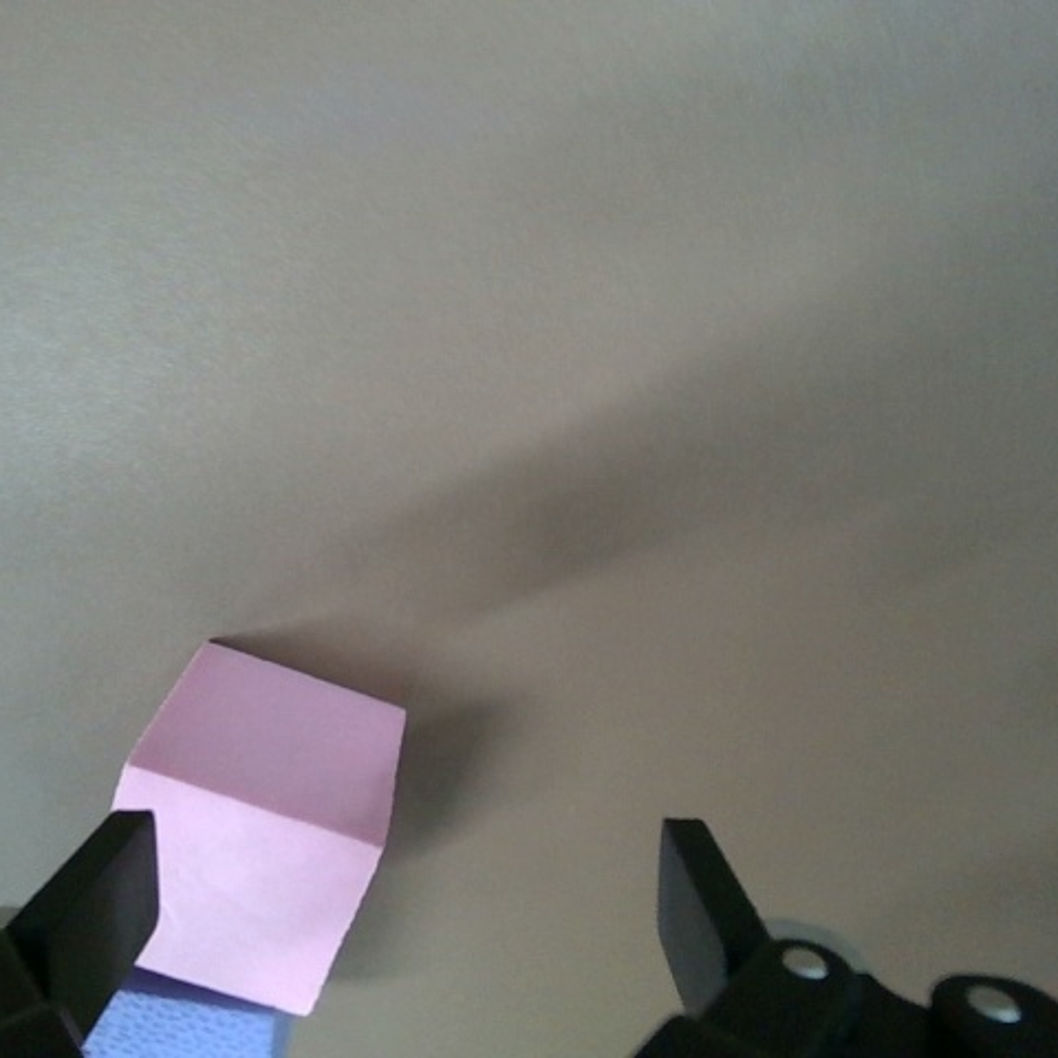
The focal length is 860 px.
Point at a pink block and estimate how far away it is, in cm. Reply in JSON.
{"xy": [270, 825], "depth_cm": 19.6}
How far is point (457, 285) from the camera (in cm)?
20.8
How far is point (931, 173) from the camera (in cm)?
19.5
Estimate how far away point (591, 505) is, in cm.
22.7
